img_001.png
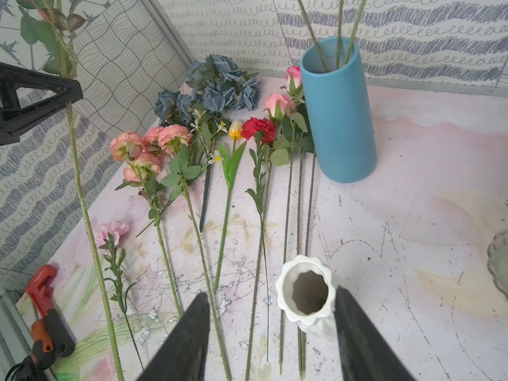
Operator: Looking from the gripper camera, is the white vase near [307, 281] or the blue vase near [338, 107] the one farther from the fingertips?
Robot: The blue vase.
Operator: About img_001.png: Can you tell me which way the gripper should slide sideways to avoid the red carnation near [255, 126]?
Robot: Right.
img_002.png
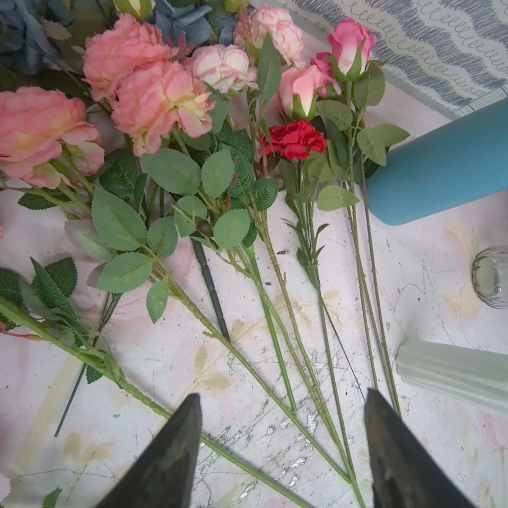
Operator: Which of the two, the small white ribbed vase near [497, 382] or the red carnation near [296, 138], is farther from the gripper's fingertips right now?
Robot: The small white ribbed vase.
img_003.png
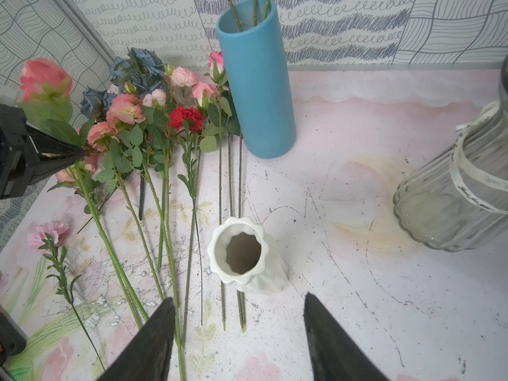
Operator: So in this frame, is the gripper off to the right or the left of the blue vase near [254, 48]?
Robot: Left.
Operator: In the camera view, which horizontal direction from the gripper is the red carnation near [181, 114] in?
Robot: Left.
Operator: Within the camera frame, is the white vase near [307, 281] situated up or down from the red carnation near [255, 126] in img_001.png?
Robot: Down.
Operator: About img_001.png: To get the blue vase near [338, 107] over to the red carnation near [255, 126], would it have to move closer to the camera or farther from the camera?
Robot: Farther.
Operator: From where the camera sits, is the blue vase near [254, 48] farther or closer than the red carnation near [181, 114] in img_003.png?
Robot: Closer.
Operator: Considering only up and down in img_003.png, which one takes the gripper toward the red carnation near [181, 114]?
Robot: Up.
